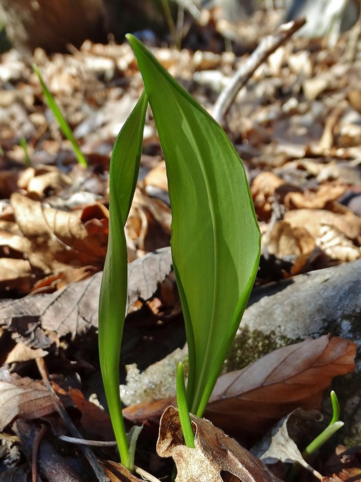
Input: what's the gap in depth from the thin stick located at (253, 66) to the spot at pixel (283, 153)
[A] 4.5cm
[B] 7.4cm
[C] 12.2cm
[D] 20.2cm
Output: B
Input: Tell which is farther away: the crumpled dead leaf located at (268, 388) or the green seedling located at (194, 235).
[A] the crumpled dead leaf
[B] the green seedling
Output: A
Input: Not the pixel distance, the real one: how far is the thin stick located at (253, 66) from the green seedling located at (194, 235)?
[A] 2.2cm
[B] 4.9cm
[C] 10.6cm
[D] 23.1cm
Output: D
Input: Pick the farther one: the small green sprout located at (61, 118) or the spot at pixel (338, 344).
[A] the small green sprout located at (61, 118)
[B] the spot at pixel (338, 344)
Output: A
